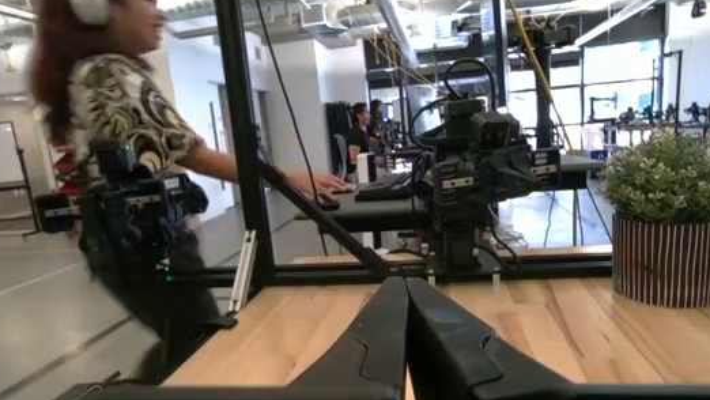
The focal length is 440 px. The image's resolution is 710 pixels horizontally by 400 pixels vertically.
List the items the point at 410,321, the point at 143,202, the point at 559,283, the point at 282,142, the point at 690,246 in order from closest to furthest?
1. the point at 410,321
2. the point at 690,246
3. the point at 559,283
4. the point at 143,202
5. the point at 282,142

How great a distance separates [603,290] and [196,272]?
2.382 feet

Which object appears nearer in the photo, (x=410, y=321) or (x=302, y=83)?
(x=410, y=321)

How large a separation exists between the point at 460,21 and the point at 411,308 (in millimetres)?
5236

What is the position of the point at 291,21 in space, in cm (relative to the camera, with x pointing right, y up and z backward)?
(-69.1, 196.1, -495.8)

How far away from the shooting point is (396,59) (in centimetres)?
489.1

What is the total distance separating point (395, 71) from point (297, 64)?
43.75 inches

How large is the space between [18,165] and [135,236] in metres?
5.168

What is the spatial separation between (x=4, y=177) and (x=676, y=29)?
7.327 m

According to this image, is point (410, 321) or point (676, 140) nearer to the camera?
point (410, 321)

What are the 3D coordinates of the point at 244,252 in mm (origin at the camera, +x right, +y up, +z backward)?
(-195, -93, -782)

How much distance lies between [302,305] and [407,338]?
660mm

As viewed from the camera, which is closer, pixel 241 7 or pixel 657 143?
pixel 657 143

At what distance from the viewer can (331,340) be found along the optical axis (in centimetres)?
57.5

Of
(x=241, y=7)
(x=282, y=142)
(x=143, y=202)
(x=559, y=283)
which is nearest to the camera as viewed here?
(x=559, y=283)

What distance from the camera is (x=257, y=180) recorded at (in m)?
0.785

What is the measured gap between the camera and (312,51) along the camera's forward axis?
5.011 meters

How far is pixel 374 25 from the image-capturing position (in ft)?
16.146

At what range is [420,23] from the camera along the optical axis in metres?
4.804

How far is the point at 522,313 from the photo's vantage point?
600 mm

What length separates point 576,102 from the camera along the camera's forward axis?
483.6 cm

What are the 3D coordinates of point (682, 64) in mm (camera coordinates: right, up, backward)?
(3454, 1428, -4603)

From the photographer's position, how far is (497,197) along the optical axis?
0.587m
